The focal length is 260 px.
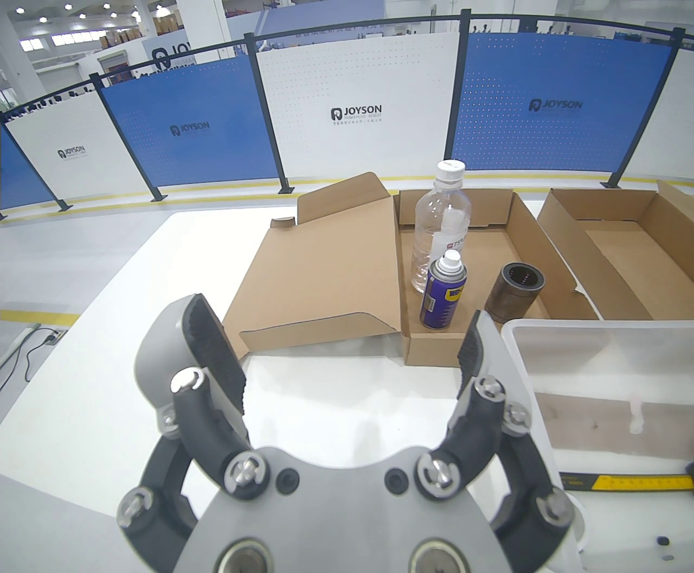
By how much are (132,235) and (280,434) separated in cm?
282.4

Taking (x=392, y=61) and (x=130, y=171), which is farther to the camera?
(x=130, y=171)

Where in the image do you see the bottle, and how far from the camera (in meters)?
(441,228), 0.308 meters

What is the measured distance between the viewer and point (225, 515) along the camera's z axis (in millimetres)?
54

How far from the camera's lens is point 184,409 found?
0.075 m

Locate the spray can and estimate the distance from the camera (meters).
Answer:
(443,294), 0.303 meters

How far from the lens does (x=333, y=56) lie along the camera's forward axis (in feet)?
5.851

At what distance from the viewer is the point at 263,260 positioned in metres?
0.489

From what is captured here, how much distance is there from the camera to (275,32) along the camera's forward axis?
172.9cm

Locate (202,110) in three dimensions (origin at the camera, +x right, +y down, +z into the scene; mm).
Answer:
(-1208, -1613, 2153)

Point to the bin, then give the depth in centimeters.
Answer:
(596, 325), 22.9 centimeters

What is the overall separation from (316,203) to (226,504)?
0.522 metres

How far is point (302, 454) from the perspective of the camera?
273 millimetres

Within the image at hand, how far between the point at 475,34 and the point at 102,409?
256.9 cm

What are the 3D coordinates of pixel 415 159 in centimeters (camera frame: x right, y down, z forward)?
(63.7, -120.2, 223.8)

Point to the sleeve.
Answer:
[513,294]

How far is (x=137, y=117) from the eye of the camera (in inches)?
88.23

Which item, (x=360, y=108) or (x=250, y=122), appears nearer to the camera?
(x=360, y=108)

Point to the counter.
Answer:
[108,352]

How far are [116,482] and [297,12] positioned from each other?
320.6cm

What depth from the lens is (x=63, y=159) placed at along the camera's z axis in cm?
263.4

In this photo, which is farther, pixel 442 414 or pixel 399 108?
pixel 399 108
